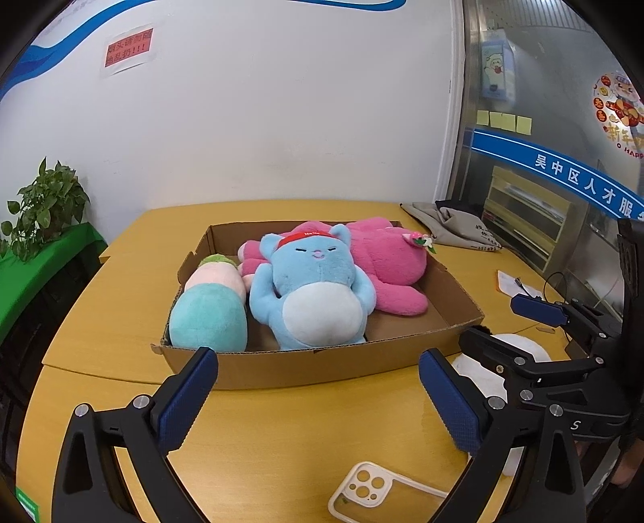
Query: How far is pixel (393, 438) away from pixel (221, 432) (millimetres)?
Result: 204 mm
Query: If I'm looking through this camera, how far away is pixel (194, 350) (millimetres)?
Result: 220 mm
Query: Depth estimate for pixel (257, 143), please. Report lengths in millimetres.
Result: 790 mm
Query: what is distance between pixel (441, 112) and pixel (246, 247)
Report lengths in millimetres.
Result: 1023 mm
